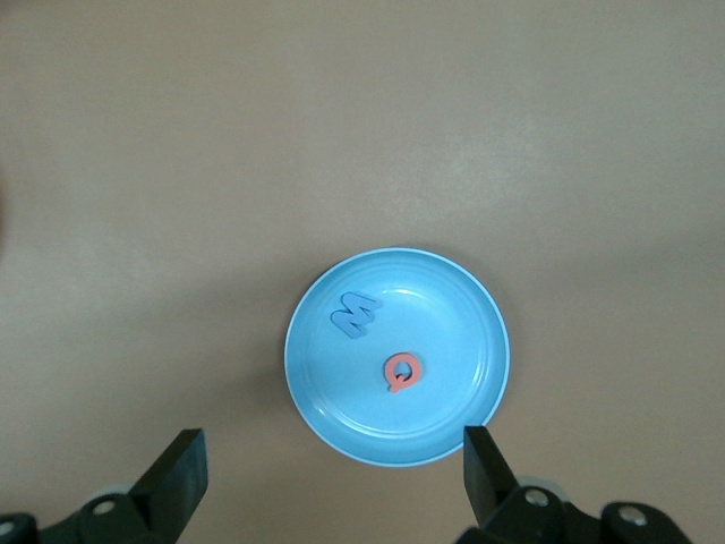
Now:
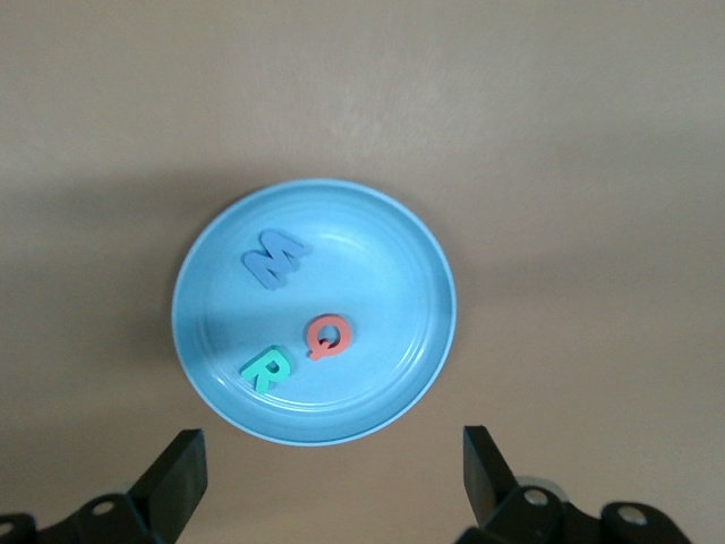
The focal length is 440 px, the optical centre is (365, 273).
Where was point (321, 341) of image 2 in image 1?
[397, 376]
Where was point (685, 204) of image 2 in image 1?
[711, 215]
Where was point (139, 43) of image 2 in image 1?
[245, 178]
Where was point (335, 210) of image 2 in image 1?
[395, 270]
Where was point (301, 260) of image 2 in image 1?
[376, 312]
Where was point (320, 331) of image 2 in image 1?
[395, 368]
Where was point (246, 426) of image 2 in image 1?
[349, 453]
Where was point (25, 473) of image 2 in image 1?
hidden
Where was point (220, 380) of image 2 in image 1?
[324, 415]
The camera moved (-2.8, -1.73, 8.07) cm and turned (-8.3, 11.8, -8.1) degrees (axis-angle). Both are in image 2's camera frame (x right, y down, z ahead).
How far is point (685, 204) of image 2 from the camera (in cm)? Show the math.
Same point in image 1: (711, 215)
Lens distortion: small
Corrected for the turn = (711, 215) rotated by (8.3, -11.8, 8.1) degrees = (597, 199)
Shift in x = 597 − 685 = -88 px
Pixels from centre = 597 − 365 = 232 px
Depth = (focal length × move right − pixels from centre × move ahead) / shift = (440 × (-2.8) − 232 × 8.07) / (-88) = (-1232 − 1872.24) / (-88) = -3104.24 / (-88) = 35.3 cm
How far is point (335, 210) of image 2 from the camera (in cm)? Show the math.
Same point in image 1: (395, 270)
Lens distortion: small
Corrected for the turn = (395, 270) rotated by (8.3, -11.8, 8.1) degrees = (309, 203)
Shift in x = 309 − 335 = -26 px
Pixels from centre = 309 − 365 = -56 px
Depth = (focal length × move right − pixels from centre × move ahead) / shift = (440 × (-2.8) − (-56) × 8.07) / (-26) = (-1232 − (-451.92)) / (-26) = -780.08 / (-26) = 30.0 cm
